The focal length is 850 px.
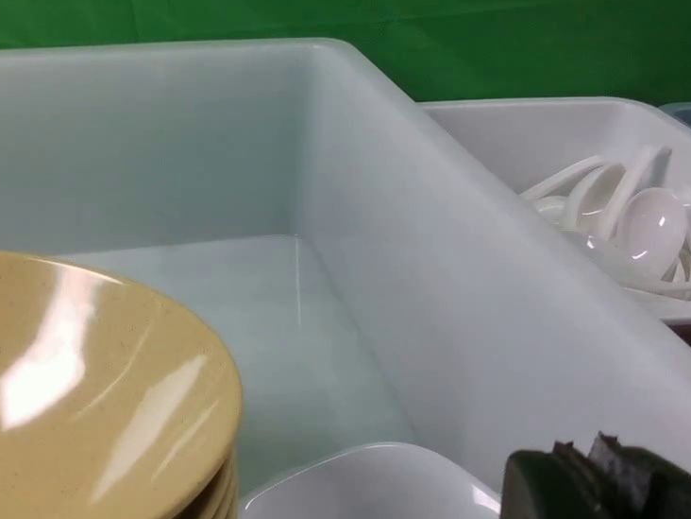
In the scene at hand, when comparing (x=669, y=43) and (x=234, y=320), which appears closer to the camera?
(x=234, y=320)

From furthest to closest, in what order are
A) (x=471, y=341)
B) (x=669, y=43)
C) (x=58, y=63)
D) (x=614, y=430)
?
(x=669, y=43) → (x=58, y=63) → (x=471, y=341) → (x=614, y=430)

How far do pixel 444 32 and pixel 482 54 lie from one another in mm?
37

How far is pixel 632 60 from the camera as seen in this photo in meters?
0.72

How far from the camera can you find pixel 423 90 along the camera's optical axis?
0.70m

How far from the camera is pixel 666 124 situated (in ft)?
2.19

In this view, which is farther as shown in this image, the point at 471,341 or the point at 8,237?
the point at 8,237

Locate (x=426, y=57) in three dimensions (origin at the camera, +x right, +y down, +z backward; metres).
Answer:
(0.062, -0.158, -0.687)

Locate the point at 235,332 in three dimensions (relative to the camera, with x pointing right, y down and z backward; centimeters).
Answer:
(-7.3, 4.8, -55.9)

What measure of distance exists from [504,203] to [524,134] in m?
0.32

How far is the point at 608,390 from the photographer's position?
31.7cm

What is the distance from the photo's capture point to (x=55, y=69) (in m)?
0.57

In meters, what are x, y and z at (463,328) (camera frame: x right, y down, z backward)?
(0.058, 0.034, -0.424)

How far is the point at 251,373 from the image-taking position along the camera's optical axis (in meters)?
0.52

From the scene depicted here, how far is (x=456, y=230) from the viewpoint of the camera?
42.7 centimetres

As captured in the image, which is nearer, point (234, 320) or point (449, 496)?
point (449, 496)

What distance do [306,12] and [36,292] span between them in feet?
1.22

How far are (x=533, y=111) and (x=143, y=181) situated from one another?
310mm

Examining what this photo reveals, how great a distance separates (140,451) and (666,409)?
18.2 cm

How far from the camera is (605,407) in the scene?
1.048 feet

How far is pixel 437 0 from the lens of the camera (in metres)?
0.67

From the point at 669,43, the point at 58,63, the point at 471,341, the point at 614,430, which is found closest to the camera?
the point at 614,430

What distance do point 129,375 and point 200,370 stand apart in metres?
0.04
